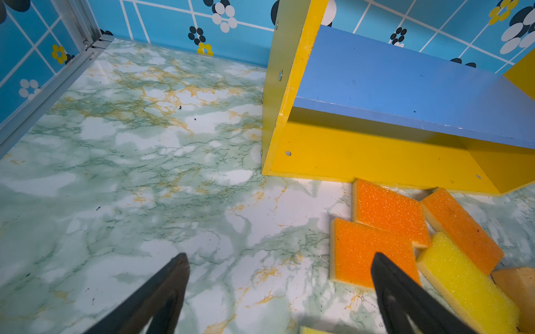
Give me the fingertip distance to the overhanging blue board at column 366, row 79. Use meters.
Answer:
0.241 m
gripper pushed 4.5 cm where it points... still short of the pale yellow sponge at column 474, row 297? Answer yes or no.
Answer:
Yes
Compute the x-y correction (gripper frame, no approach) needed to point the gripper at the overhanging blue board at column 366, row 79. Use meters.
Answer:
Right 0.118 m, then up 0.062 m
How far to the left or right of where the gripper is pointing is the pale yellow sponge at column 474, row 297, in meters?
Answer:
Right 0.258 m
